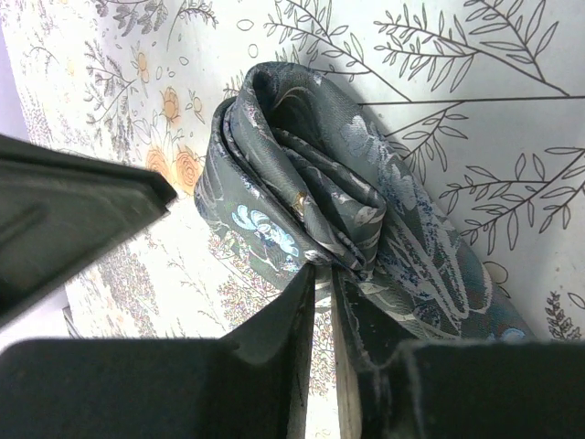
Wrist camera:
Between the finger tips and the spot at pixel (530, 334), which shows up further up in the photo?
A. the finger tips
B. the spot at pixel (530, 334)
A. the finger tips
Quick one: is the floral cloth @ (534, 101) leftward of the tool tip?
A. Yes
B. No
B. No
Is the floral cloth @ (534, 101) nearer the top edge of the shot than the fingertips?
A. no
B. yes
B. yes
